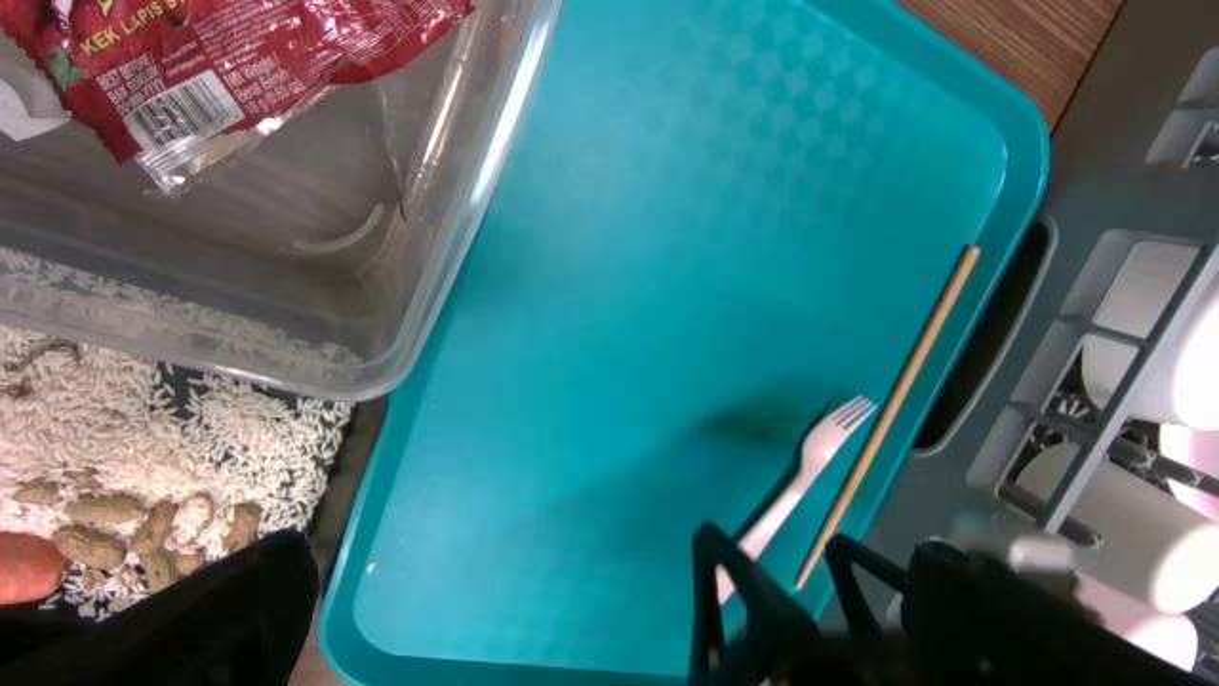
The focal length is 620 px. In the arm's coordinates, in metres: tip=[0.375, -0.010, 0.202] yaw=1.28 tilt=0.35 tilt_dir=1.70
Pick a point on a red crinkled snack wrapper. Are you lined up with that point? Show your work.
Red crinkled snack wrapper: pixel (172, 69)
Spot straight below the gripper: (466, 282)
Gap right in the picture ≈ -0.092 m
Gap up in the picture ≈ 0.083 m
Picture right, in the arm's axes = (cos(yaw), sin(yaw)) = (cos(1.28), sin(1.28)) = (0.287, 0.958)
Picture up, in the arm's axes = (-sin(yaw), cos(yaw)) = (-0.958, 0.287)
Move = gap right × picture right + gap up × picture up = -0.092 × (0.287, 0.958) + 0.083 × (-0.958, 0.287) = (-0.106, -0.064) m
Goal = tip + move = (0.375, -0.010) + (-0.106, -0.064) = (0.269, -0.074) m
Length of the move = √((-0.106)² + (-0.064)²) = 0.124 m
Lined up (within 0.02 m)? 0.124 ≥ 0.02, so no
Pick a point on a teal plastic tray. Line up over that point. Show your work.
Teal plastic tray: pixel (772, 151)
Spot straight below the gripper: (466, 282)
Gap right in the picture ≈ 0.153 m
Gap up in the picture ≈ 0.058 m
Picture right, in the arm's axes = (cos(yaw), sin(yaw)) = (cos(1.28), sin(1.28)) = (0.287, 0.958)
Picture up, in the arm's axes = (-sin(yaw), cos(yaw)) = (-0.958, 0.287)
Move = gap right × picture right + gap up × picture up = 0.153 × (0.287, 0.958) + 0.058 × (-0.958, 0.287) = (-0.012, 0.163) m
Goal = tip + move = (0.375, -0.010) + (-0.012, 0.163) = (0.363, 0.153) m
Length of the move = √((-0.012)² + 0.163²) = 0.163 m
Lined up before moving (within 0.02 m)? 0.163 ≥ 0.02, so no
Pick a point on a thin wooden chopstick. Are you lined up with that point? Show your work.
Thin wooden chopstick: pixel (966, 263)
Spot straight below the gripper: (466, 282)
Gap right in the picture ≈ 0.288 m
Gap up in the picture ≈ -0.004 m
Picture right, in the arm's axes = (cos(yaw), sin(yaw)) = (cos(1.28), sin(1.28)) = (0.287, 0.958)
Picture up, in the arm's axes = (-sin(yaw), cos(yaw)) = (-0.958, 0.287)
Move = gap right × picture right + gap up × picture up = 0.288 × (0.287, 0.958) + (-0.004) × (-0.958, 0.287) = (0.086, 0.275) m
Goal = tip + move = (0.375, -0.010) + (0.086, 0.275) = (0.461, 0.265) m
Length of the move = √(0.086² + 0.275²) = 0.288 m
Lined up (within 0.02 m)? 0.288 ≥ 0.02, so no
